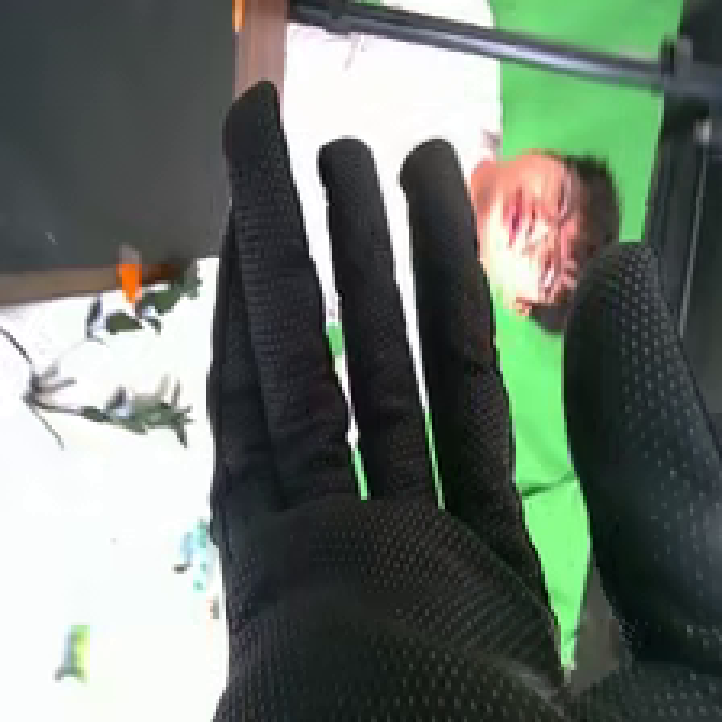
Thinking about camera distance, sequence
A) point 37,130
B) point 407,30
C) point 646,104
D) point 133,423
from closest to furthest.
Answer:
1. point 37,130
2. point 133,423
3. point 407,30
4. point 646,104

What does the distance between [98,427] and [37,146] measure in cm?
8.0

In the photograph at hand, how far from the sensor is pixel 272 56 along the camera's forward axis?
41.6 cm

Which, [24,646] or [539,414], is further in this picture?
[539,414]

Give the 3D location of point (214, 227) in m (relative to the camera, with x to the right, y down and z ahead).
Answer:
(-0.120, -0.059, 0.289)

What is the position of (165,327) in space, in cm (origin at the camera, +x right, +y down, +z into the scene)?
(-12.9, -1.2, 23.6)

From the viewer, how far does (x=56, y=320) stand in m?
0.161

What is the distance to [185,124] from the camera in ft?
0.792

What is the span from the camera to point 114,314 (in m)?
0.193

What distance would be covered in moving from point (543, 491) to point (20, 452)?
1.349 metres

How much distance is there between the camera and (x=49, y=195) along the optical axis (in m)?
0.155

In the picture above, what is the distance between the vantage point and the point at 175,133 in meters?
0.233

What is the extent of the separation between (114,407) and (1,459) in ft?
0.176

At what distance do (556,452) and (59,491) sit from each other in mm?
1308

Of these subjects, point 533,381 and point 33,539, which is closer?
point 33,539

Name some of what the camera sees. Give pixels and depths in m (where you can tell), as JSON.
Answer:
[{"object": "pale blue flower", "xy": [198, 556]}, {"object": "leafy stem", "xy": [120, 410], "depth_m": 0.201}]

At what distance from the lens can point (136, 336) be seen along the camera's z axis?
0.210m

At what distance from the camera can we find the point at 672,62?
1.224 feet
